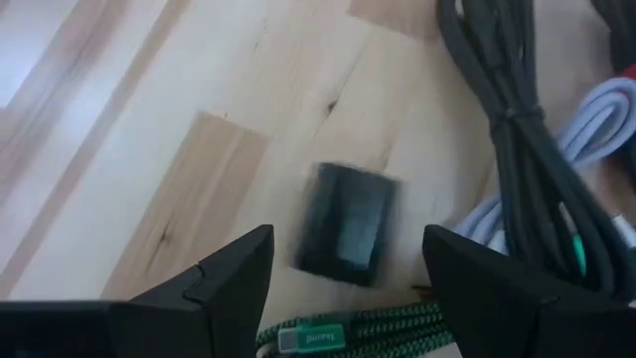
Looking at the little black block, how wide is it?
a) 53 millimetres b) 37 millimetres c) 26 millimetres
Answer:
b) 37 millimetres
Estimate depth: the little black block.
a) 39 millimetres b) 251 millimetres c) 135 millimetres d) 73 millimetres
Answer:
c) 135 millimetres
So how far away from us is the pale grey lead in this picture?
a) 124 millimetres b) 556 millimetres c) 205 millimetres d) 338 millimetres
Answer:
a) 124 millimetres
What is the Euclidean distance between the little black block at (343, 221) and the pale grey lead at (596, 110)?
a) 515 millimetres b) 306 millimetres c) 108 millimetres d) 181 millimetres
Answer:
c) 108 millimetres
